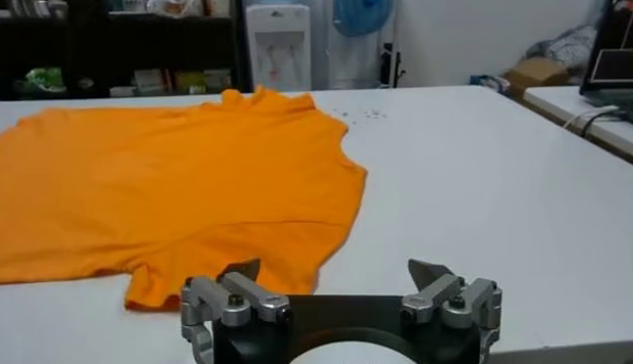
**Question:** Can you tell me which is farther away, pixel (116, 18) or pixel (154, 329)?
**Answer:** pixel (116, 18)

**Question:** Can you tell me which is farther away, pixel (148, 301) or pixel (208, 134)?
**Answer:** pixel (208, 134)

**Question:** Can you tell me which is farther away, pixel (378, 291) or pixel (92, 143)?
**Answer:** pixel (92, 143)

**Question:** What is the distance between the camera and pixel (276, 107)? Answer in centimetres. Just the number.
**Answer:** 60.5

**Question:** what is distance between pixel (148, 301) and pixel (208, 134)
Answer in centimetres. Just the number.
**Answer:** 32.0

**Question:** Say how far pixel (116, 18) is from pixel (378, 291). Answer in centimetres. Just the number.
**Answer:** 182.7

